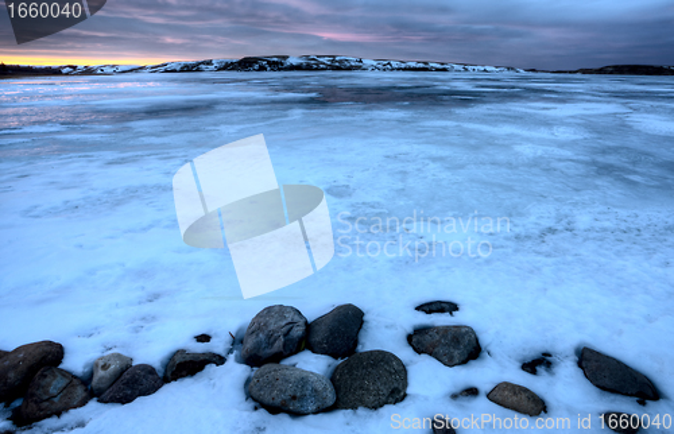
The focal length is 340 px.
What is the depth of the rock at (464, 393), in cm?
224.0
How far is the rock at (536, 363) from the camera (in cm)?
243.8
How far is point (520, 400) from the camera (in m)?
2.139
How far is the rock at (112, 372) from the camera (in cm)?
229.1
